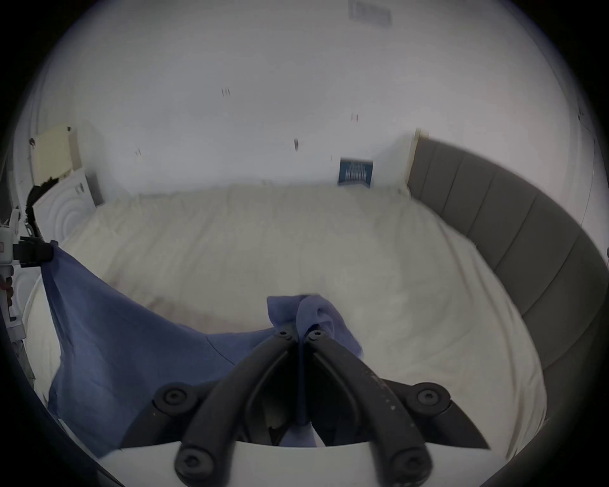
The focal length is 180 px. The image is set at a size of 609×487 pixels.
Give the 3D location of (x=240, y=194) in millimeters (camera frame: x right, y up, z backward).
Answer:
(-271, 211, -713)

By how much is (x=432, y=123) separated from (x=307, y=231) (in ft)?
3.110

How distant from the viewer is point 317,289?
0.331 m

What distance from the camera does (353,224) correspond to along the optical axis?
1.706 feet

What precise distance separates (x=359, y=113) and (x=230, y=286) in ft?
2.913

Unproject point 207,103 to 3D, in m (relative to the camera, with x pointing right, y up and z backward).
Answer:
(-0.470, 0.680, -0.614)

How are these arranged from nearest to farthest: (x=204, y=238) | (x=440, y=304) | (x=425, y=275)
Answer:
(x=440, y=304), (x=425, y=275), (x=204, y=238)

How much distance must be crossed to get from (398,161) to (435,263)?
0.690 metres

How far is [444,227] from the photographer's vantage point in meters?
0.483

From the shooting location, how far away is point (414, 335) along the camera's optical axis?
0.247m

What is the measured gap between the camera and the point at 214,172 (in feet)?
2.746

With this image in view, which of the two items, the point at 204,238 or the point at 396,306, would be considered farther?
the point at 204,238

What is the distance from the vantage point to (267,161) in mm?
824

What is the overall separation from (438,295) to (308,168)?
30.80 inches

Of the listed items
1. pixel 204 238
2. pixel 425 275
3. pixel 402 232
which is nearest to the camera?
pixel 425 275

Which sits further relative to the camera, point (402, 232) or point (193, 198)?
point (193, 198)

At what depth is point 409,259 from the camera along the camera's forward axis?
390 mm

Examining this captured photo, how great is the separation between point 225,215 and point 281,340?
55.0 cm

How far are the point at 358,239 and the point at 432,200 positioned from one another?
432mm

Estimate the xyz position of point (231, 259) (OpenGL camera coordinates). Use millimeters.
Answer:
(-165, -35, -385)

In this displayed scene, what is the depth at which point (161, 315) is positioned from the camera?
252 mm

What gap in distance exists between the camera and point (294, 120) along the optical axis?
2.327ft

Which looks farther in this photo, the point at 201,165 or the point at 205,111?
the point at 201,165
